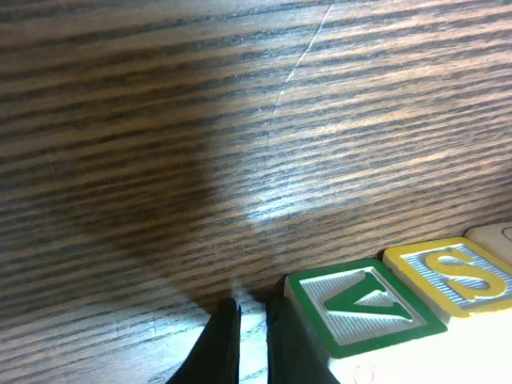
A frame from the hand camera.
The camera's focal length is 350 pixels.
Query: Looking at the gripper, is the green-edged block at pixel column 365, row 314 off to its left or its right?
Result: Right.
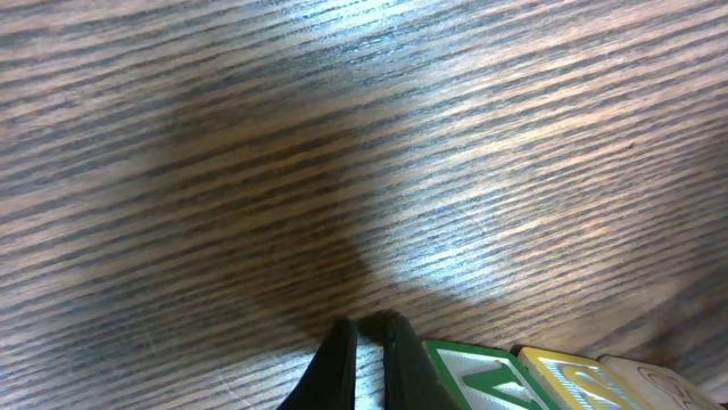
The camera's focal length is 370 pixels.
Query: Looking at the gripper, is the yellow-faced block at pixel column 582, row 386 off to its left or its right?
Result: Right.
